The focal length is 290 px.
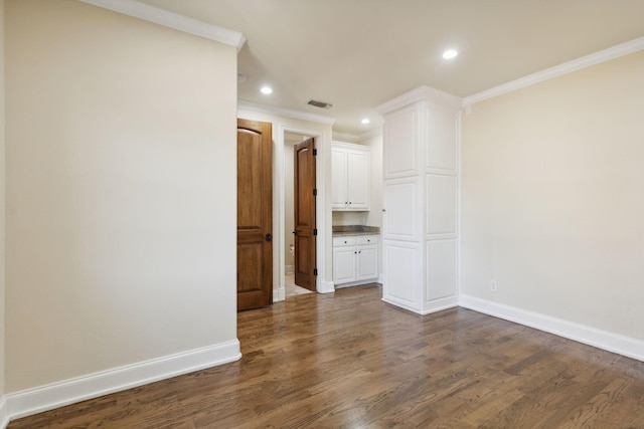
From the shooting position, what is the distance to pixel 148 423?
1.69 m

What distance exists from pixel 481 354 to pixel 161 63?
11.6 ft

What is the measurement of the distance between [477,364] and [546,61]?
2.91 m

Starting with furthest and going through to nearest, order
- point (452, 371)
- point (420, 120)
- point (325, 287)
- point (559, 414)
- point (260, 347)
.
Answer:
point (325, 287), point (420, 120), point (260, 347), point (452, 371), point (559, 414)

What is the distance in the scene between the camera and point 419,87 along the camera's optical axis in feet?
11.3

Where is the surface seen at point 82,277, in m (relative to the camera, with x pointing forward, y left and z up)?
(1.92, 1.59, -0.42)

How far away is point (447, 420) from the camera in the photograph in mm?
1720

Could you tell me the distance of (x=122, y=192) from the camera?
203 centimetres

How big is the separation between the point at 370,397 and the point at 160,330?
159 centimetres

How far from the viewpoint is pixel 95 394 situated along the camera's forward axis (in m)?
1.93

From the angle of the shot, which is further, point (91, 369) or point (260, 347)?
point (260, 347)

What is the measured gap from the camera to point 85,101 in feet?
6.31

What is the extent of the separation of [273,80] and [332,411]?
318 cm

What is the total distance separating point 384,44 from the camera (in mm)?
2551

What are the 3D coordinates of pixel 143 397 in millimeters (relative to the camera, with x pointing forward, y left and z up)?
(1937, 1199, -1230)

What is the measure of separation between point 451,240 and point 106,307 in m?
3.69

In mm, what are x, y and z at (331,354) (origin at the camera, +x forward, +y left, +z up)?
(2535, -84, -1230)

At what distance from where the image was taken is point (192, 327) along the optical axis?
2.28 m

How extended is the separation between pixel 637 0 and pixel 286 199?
5553 mm

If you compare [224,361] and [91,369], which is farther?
[224,361]

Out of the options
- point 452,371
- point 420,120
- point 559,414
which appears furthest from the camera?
point 420,120

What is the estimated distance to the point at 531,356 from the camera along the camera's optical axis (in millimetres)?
2512

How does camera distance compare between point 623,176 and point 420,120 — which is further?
point 420,120
